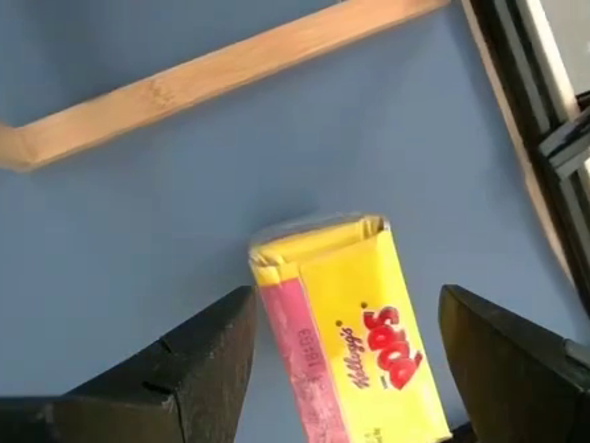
What distance is the yellow box near (349, 347) from the camera at in m? Just the number. -> 0.132
In the picture from the camera on the wrist, what's the up/down difference between the yellow box near (349, 347) and the gripper's direction line in m? -> 0.023 down
